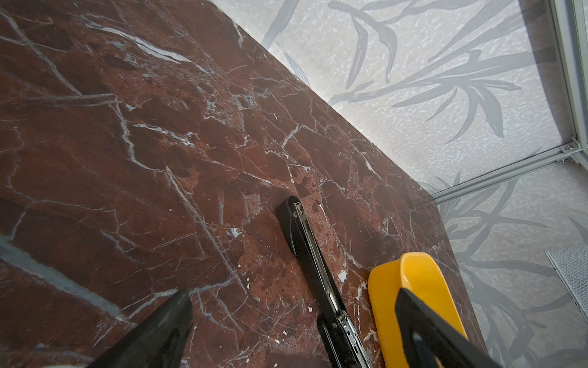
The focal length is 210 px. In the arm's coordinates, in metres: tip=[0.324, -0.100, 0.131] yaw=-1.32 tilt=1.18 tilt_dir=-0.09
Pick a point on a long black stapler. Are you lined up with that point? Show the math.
Long black stapler: at (341, 341)
Where the gripper would land if lowered straight down: (198, 316)
Error right in the picture ~ 0.152 m
Error up in the picture ~ -0.018 m
Picture right, in the arm's axes = (cos(yaw), sin(yaw)) = (cos(-1.32), sin(-1.32)) = (0.248, -0.969)
Picture up, in the arm's axes = (-sin(yaw), cos(yaw)) = (0.969, 0.248)
Move = error right * picture right + error up * picture up = 0.152 * (0.248, -0.969) + (-0.018) * (0.969, 0.248) = (0.020, -0.152) m
New position = tip + move = (0.324, -0.100) + (0.020, -0.152) = (0.344, -0.252) m
Length of the move = sqrt(0.020**2 + (-0.152)**2) = 0.153 m
Lined up (within 0.02 m)? 0.153 >= 0.02, so no
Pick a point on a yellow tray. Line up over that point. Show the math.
Yellow tray: at (413, 272)
Where the gripper would land if lowered straight down: (198, 316)
Error right in the picture ~ 0.364 m
Error up in the picture ~ 0.074 m
Picture right, in the arm's axes = (cos(yaw), sin(yaw)) = (cos(-1.32), sin(-1.32)) = (0.248, -0.969)
Picture up, in the arm's axes = (-sin(yaw), cos(yaw)) = (0.969, 0.248)
Move = error right * picture right + error up * picture up = 0.364 * (0.248, -0.969) + 0.074 * (0.969, 0.248) = (0.162, -0.334) m
New position = tip + move = (0.324, -0.100) + (0.162, -0.334) = (0.486, -0.434) m
Length of the move = sqrt(0.162**2 + (-0.334)**2) = 0.371 m
Lined up already (within 0.02 m)? 0.371 >= 0.02, so no
